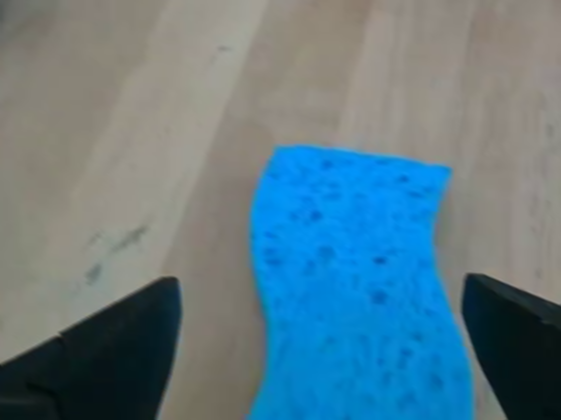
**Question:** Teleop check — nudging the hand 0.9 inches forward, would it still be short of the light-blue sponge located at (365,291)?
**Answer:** Yes.

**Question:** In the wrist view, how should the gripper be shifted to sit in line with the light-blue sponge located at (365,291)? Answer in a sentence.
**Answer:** You point straight at the light-blue sponge located at (365,291) after moving 0.8 inches to the right and 0.9 inches down.

